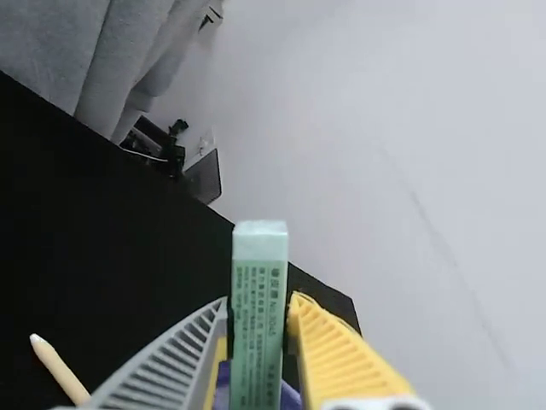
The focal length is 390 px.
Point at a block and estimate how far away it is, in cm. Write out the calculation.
Location: (259, 307)
Endpoints: (232, 314), (284, 315)
Span in the image = √((284 − 232)² + (315 − 314)²) = 52 px
Physical span ≈ 1.6 cm
Distance from the camera = focal length × physical span / span in the image = 390 × 1.6 / 52 = 12.0 cm
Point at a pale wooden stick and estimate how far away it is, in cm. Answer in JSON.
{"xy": [55, 371], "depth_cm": 28.8}
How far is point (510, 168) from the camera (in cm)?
70.4
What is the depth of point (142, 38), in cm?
44.6
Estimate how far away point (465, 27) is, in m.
0.899
